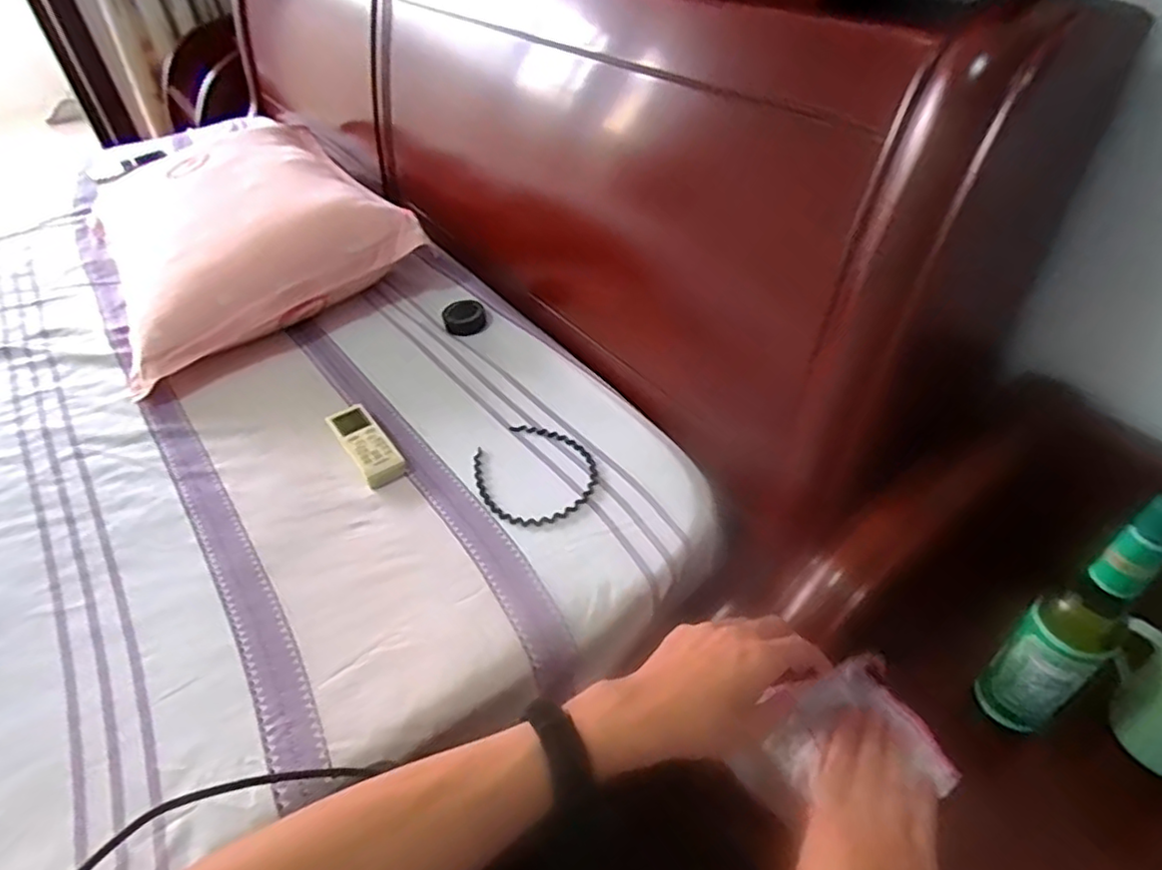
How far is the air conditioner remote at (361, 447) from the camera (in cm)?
71.8
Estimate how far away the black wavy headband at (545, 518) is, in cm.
68.3
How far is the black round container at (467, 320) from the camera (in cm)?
90.2
